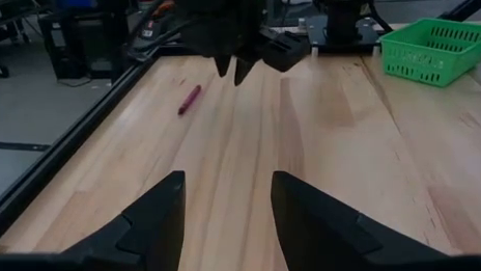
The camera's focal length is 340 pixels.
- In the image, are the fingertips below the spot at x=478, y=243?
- No
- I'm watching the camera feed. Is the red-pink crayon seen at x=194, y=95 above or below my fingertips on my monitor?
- Above
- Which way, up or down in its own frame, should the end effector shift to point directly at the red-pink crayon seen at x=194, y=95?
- Down
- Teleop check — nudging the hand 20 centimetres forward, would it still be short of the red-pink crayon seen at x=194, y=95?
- Yes
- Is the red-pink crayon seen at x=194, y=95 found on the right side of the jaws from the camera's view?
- No
